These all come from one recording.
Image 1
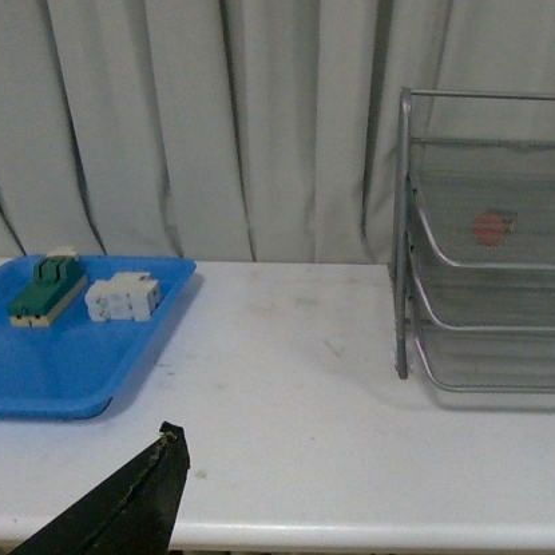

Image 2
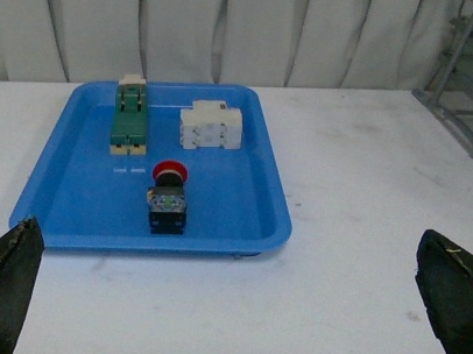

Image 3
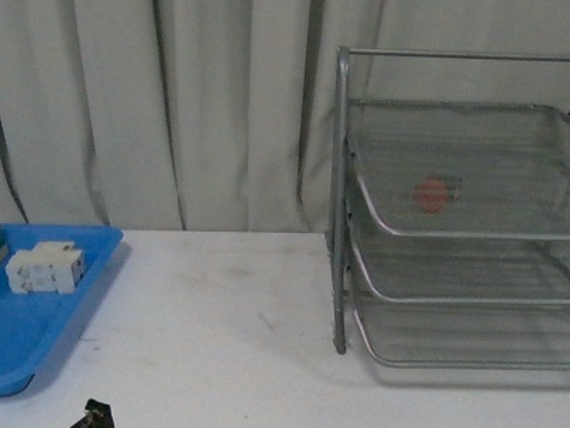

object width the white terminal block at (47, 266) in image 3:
8.4 cm
